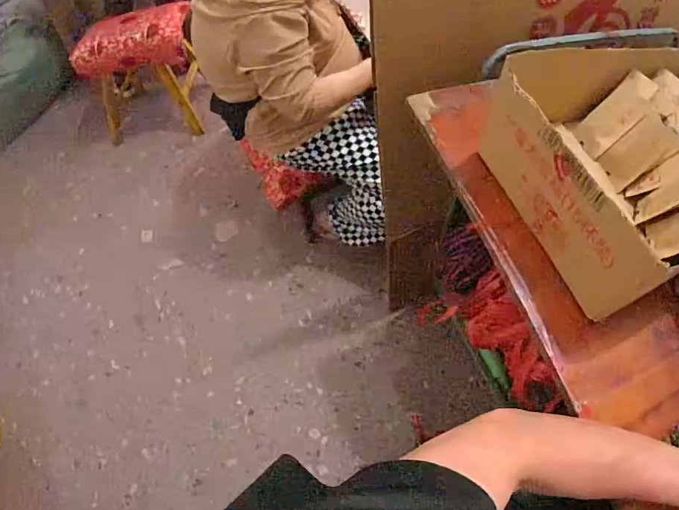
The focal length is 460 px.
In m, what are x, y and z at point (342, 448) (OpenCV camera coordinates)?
(-0.006, 0.503, 1.118)

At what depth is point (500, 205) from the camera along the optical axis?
49.2 cm

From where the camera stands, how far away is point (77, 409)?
1215mm

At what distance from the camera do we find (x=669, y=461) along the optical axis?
0.271 metres

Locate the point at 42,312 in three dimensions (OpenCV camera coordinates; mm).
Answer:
(-1118, 162, 1413)

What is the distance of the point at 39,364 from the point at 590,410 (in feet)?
5.338

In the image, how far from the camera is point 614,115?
1.560ft

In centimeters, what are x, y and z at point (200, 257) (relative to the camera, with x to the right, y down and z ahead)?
(-45.0, -0.3, 142.1)

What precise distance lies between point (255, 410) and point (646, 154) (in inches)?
43.34

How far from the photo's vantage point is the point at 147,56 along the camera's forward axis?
4.260 ft

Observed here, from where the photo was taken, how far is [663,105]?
42.7 cm

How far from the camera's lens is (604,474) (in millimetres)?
275

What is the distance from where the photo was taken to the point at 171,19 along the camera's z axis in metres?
1.240

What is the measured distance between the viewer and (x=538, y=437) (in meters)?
0.294
